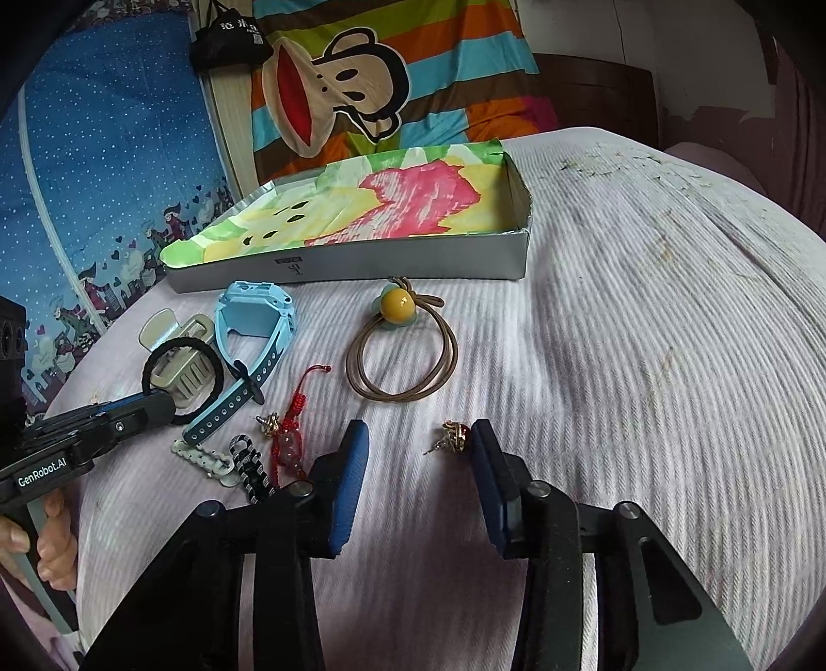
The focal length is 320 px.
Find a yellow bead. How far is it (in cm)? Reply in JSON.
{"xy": [398, 305], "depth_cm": 15.6}
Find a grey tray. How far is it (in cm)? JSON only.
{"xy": [413, 258], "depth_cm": 19.3}
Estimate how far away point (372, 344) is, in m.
0.161
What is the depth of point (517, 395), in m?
0.123
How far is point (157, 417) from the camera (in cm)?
13.2
